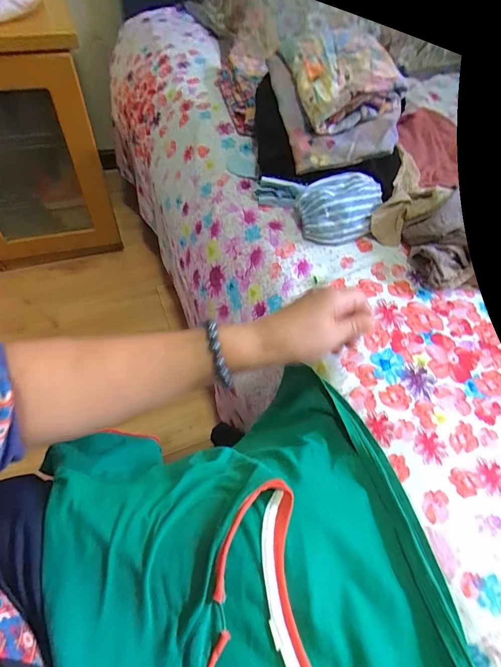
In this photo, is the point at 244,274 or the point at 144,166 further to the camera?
the point at 144,166

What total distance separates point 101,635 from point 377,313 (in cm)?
42.9

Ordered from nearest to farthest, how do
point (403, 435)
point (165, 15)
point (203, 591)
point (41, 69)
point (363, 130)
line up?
point (203, 591) < point (403, 435) < point (363, 130) < point (41, 69) < point (165, 15)

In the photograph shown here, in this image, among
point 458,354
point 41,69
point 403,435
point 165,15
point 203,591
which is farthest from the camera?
point 165,15

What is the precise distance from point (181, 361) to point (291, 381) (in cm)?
19.2

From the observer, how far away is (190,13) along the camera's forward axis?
81.3 centimetres

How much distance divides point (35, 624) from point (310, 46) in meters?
0.755

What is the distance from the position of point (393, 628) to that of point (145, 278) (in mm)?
943

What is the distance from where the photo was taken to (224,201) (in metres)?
0.609

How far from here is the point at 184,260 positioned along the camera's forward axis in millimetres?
696

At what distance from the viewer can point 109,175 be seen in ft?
4.122

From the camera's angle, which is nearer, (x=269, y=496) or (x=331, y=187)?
(x=269, y=496)

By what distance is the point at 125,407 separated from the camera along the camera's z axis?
32.1 centimetres

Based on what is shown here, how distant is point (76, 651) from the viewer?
27.2cm

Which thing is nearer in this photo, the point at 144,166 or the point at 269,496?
the point at 269,496

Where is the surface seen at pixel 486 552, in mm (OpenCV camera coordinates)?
(221, 205, 345)

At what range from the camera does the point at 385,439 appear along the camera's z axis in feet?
1.309

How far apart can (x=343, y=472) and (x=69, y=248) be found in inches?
37.41

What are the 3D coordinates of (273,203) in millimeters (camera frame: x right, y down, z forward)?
(36, -201, 569)

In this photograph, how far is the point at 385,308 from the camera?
48.6 centimetres

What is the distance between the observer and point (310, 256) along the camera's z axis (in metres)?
0.531

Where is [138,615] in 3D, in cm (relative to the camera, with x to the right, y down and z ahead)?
(-8.7, 21.8, 28.6)

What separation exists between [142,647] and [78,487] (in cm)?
14.1
